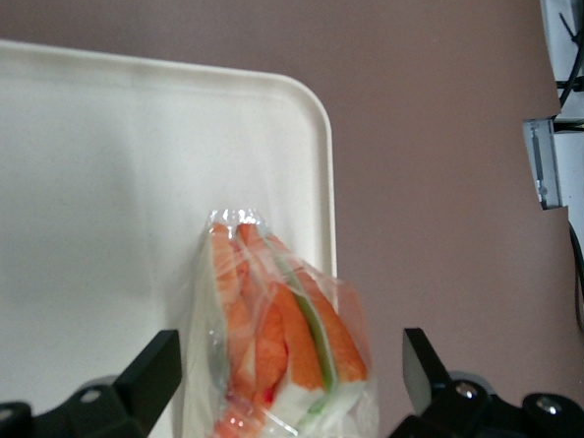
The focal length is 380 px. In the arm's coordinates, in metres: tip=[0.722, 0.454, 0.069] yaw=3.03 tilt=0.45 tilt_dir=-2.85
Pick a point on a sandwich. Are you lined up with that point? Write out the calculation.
Sandwich: at (285, 340)
Where the gripper would land: (295, 332)
Gap right in the image ≈ -0.010 m
Gap up in the image ≈ 0.004 m
Image right, in the arm's axes = (cos(yaw), sin(yaw)) = (cos(3.03), sin(3.03)) = (-0.994, 0.111)
Image up, in the arm's axes = (-sin(yaw), cos(yaw)) = (-0.111, -0.994)
Move = gap right × image right + gap up × image up = -0.010 × (-0.994, 0.111) + 0.004 × (-0.111, -0.994) = (0.009, -0.005) m
Target = tip + move = (0.722, 0.454) + (0.009, -0.005) = (0.731, 0.449) m
Distance to move = √(0.009² + (-0.005)²) = 0.010 m
Lined up (within 0.02 m)? 0.010 < 0.02, so yes
